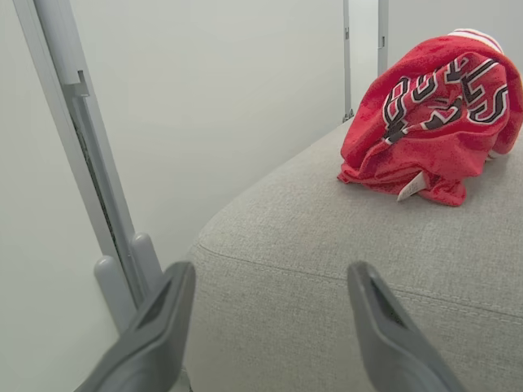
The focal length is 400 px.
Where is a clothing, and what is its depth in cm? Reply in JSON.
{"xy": [442, 109], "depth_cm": 35.9}
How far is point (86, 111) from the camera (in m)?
0.561
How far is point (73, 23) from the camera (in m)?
0.523
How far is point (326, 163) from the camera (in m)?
0.510
